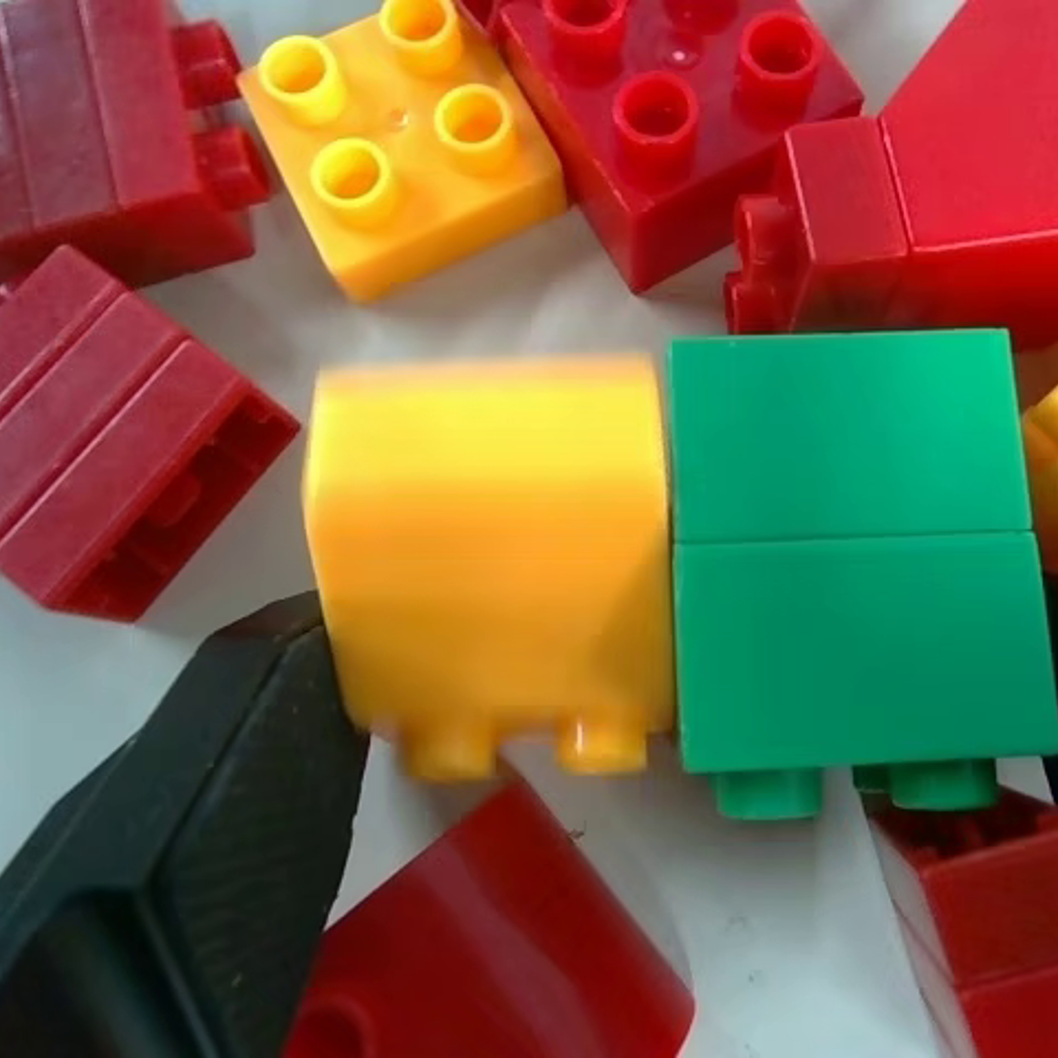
- the yellow brick at [492, 556], width
Answer in a sentence.
- The width across the yellow brick at [492, 556] works out to 3.1 cm.
- For the log: distance between the green block at [862, 580] and the yellow brick at [492, 556]? Answer in a sentence.
- The distance from the green block at [862, 580] to the yellow brick at [492, 556] is 3.3 cm.
- Could you estimate how far the yellow brick at [492, 556] is from the camera? Answer in a sentence.
- Seen from the camera, the yellow brick at [492, 556] lies at a depth of 7.8 cm.
- Looking at this photo, what's the depth of the green block at [862, 580]? Answer in a sentence.
- The distance from the camera to the green block at [862, 580] is 7.8 cm.
